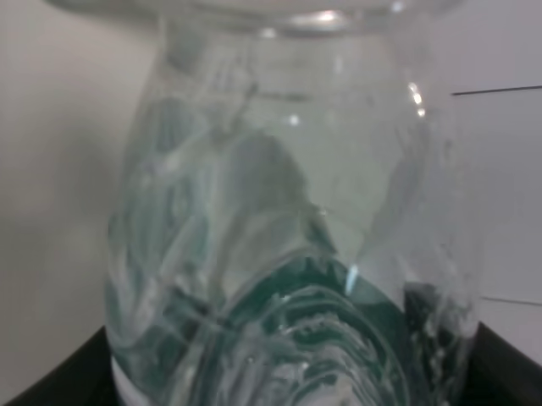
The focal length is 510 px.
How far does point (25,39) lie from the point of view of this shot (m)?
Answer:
0.250 m.
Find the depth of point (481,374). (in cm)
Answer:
Looks like 9.5 cm.
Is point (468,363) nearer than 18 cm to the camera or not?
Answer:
yes
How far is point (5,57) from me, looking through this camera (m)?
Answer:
Somewhere near 0.242 m.
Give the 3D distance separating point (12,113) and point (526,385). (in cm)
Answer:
Looks like 24.3 cm.
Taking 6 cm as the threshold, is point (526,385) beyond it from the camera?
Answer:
yes
